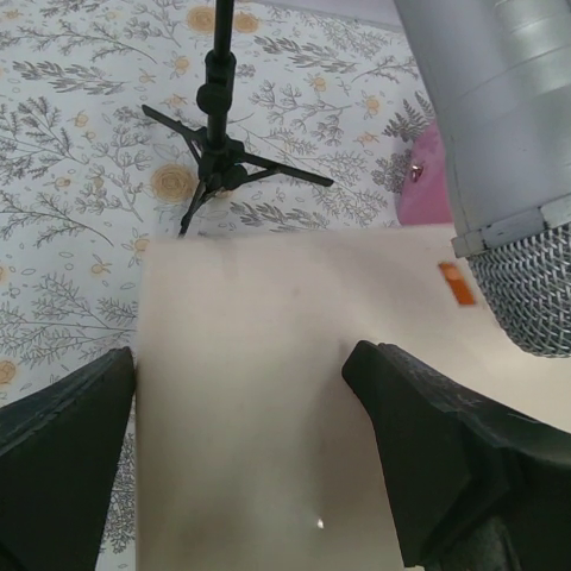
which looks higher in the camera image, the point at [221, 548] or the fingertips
the fingertips
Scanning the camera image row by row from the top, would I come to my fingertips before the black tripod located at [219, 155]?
no
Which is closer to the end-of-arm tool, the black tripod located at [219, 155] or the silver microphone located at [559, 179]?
silver microphone
